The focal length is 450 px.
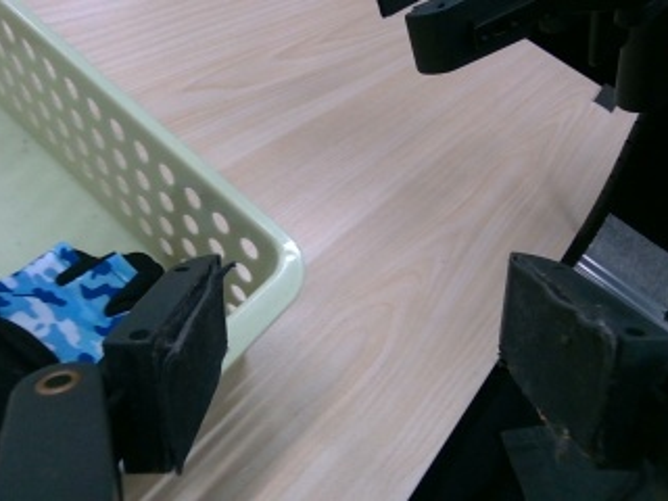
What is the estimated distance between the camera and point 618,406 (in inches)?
2.62

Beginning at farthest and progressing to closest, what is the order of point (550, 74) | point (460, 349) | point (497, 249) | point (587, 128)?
point (550, 74), point (587, 128), point (497, 249), point (460, 349)

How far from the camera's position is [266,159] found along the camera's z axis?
288mm

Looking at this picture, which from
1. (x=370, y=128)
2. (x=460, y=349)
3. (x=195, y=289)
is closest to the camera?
(x=195, y=289)

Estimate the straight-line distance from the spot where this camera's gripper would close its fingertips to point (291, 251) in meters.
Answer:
0.04

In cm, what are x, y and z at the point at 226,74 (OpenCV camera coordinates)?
(-7.8, -12.8, 32.7)

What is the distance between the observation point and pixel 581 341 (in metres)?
0.07

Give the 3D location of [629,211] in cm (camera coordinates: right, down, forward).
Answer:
(88.5, -11.6, 135.6)

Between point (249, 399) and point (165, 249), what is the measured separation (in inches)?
3.09

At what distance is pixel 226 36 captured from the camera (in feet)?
1.16

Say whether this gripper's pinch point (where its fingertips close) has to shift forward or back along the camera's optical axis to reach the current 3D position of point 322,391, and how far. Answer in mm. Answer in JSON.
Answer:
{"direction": "forward", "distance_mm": 99}

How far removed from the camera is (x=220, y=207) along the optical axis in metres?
0.16

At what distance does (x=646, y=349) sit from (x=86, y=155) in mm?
227

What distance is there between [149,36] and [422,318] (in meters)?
0.28

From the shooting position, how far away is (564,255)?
31.1cm

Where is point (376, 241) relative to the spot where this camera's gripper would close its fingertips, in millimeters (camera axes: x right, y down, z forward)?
(17, -13, 160)

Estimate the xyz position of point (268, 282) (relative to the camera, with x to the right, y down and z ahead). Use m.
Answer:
(-0.020, 0.010, 0.140)

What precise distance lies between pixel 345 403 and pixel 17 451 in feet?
0.56

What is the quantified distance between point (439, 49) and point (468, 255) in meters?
0.15

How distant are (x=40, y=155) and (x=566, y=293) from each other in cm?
26.6

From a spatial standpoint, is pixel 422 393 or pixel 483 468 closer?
pixel 422 393

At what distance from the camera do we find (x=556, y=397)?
3.09 inches

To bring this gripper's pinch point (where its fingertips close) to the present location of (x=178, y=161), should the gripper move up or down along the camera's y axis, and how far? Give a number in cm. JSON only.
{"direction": "up", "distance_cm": 3.9}

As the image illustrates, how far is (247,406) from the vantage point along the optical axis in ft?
0.65

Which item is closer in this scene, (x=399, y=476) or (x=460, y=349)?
(x=399, y=476)

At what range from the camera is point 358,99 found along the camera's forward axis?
0.35 m

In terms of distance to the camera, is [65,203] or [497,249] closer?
[65,203]
